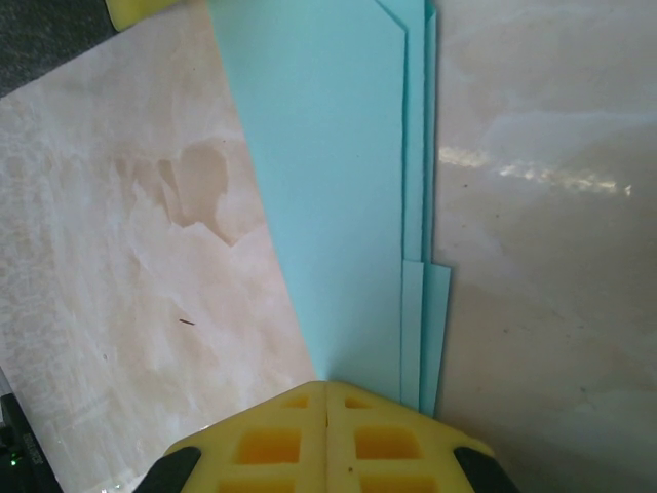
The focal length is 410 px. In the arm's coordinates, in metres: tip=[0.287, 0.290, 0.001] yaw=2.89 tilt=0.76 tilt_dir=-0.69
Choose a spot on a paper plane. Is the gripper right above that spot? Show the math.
Paper plane: pixel (329, 185)
Spot straight below the gripper: (335, 401)
Gap right in the picture ≈ 0.001 m
Gap up in the picture ≈ 0.050 m
Picture right, in the arm's axes = (cos(yaw), sin(yaw)) = (cos(2.89), sin(2.89)) = (-0.969, 0.249)
Picture up, in the arm's axes = (-sin(yaw), cos(yaw)) = (-0.249, -0.969)
Move = gap right * picture right + gap up * picture up = 0.001 * (-0.969, 0.249) + 0.050 * (-0.249, -0.969) = (-0.013, -0.048) m
Target = tip + move = (0.287, 0.290) + (-0.013, -0.048) = (0.274, 0.242) m
Distance to move = sqrt((-0.013)^2 + (-0.048)^2) = 0.050 m
Lined up (within 0.02 m)? 0.050 >= 0.02, so no
